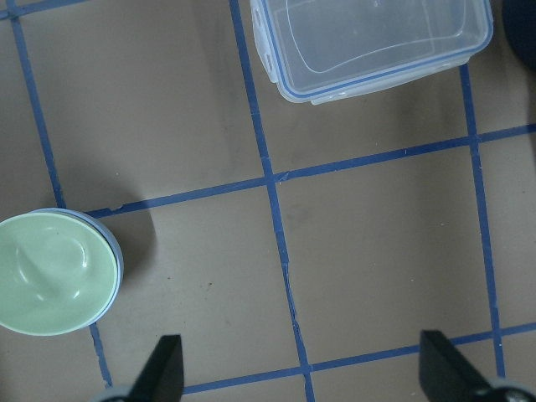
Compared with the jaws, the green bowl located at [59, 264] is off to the left.
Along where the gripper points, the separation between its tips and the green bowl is 28.2 centimetres.
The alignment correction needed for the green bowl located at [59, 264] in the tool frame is 25.4 centimetres left and 4.6 centimetres down.
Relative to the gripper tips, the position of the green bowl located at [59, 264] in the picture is higher.
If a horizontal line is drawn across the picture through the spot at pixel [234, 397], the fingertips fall above it.
